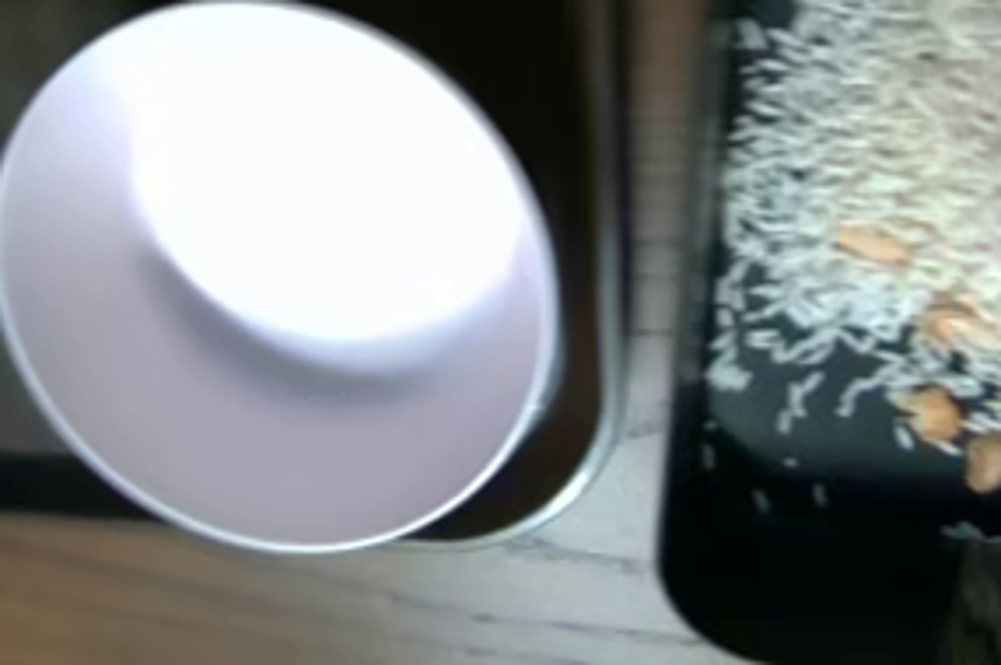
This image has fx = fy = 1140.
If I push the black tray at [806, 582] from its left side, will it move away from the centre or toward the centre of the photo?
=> away from the centre
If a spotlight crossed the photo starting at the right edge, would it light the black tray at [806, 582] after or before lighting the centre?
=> before
